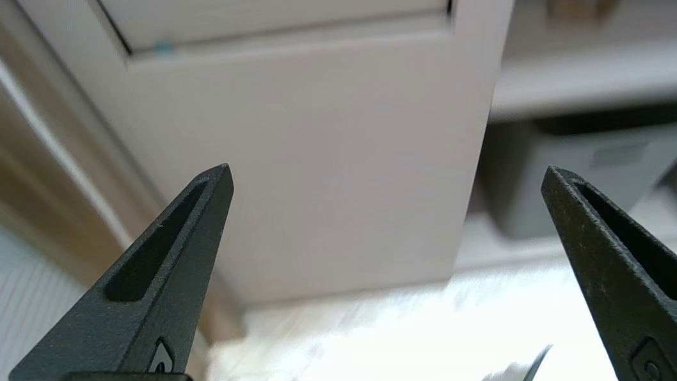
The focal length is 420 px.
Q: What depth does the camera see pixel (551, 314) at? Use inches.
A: About 30.2 inches from the camera.
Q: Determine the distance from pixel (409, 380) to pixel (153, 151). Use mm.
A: Roughly 572 millimetres in a straight line.
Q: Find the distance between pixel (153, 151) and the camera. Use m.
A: Roughly 0.480 metres.
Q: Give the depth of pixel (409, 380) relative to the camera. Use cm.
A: Maybe 73.3 centimetres.
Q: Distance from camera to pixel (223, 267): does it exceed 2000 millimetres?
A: nope
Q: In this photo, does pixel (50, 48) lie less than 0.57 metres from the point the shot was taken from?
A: yep
